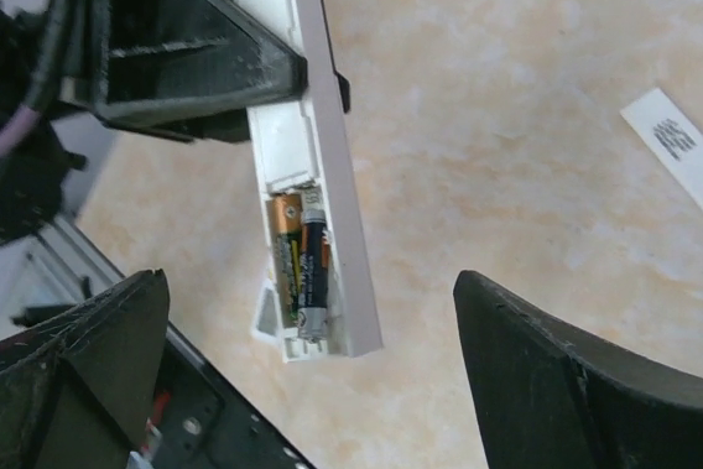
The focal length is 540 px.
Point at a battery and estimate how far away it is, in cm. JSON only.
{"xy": [312, 314], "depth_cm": 17.1}
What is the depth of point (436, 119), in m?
0.45
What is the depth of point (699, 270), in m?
0.33
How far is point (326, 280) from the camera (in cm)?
17.4
